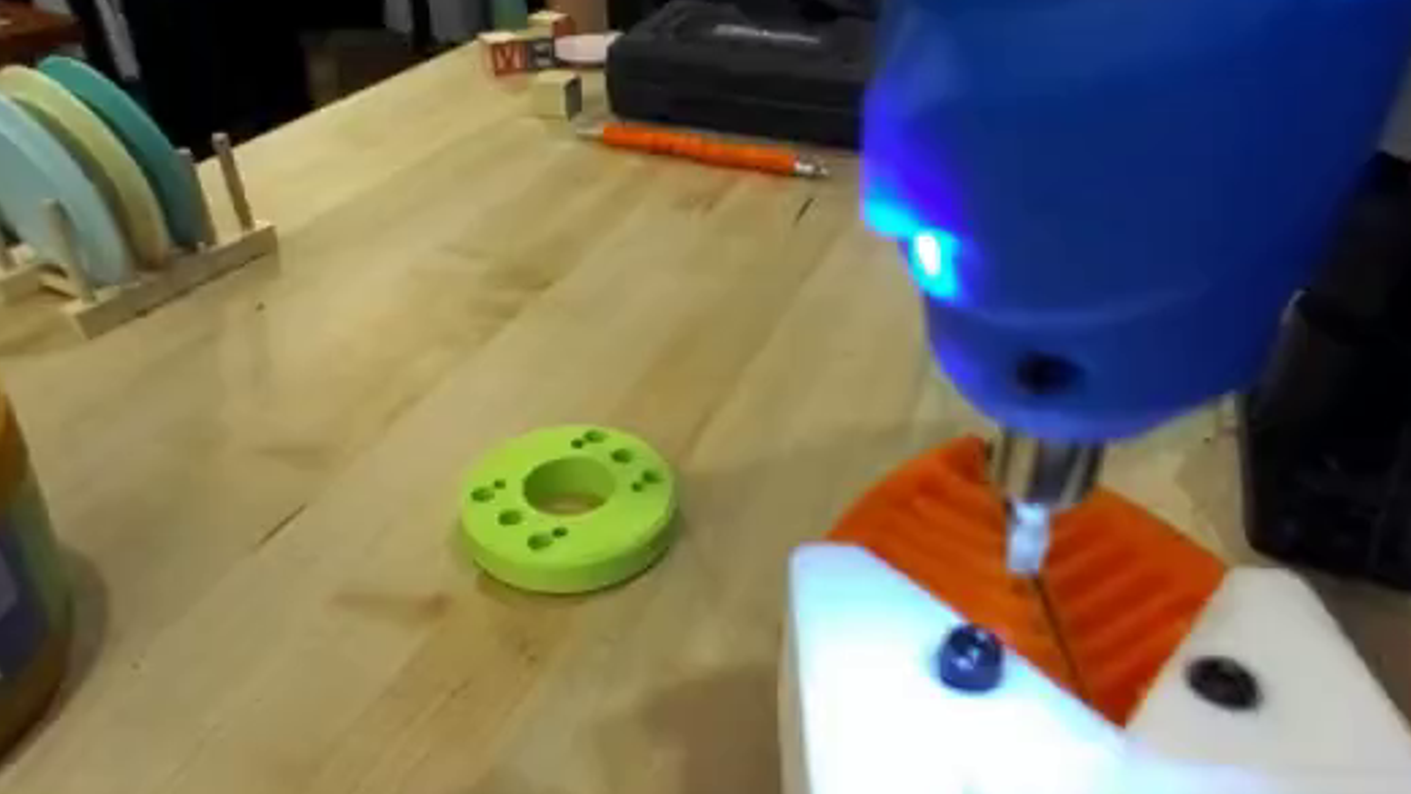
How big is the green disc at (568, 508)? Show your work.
Real size ≈ 8.3 cm
Endpoints: (463, 508), (675, 508)
Size in the image = 675 - 463 = 212 px
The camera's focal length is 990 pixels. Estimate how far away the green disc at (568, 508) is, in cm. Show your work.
Depth = focal length × real size / size in the image = 990 × 8.3 / 212 = 38.8 cm
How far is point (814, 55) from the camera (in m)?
0.785
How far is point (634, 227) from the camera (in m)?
0.650
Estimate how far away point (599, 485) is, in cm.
41.7
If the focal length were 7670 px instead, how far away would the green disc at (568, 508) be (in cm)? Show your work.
Depth = focal length × real size / size in the image = 7670 × 8.3 / 212 = 300.3 cm
